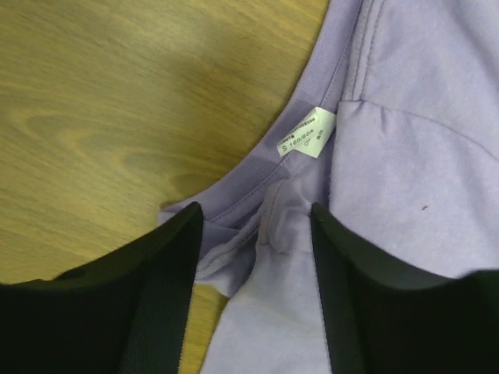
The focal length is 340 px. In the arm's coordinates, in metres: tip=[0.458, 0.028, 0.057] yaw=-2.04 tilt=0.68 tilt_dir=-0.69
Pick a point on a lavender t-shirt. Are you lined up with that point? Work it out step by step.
Lavender t-shirt: at (427, 64)
Where the gripper would land if it went straight down: (246, 190)
Gap right in the picture ≈ 0.094 m
Gap up in the picture ≈ 0.064 m
Picture right, in the arm's axes = (cos(yaw), sin(yaw)) = (cos(-2.04), sin(-2.04)) = (-0.452, -0.892)
Picture up, in the arm's axes = (-sin(yaw), cos(yaw)) = (0.892, -0.452)
Move = gap right × picture right + gap up × picture up = 0.094 × (-0.452, -0.892) + 0.064 × (0.892, -0.452) = (0.015, -0.113) m
Goal = tip + move = (0.458, 0.028) + (0.015, -0.113) = (0.473, -0.085) m
Length of the move = √(0.015² + (-0.113)²) = 0.114 m
Lined up (within 0.02 m)? 0.114 ≥ 0.02, so no
